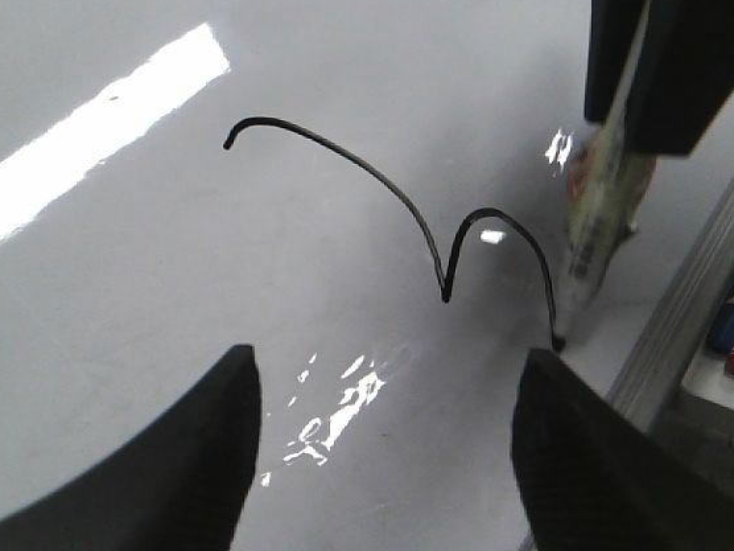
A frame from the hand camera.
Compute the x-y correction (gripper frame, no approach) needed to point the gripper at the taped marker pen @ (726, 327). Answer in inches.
It's 8.7 in to the right and 5.8 in down.
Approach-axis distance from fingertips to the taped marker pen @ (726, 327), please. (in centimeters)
Approximately 26.8 cm.
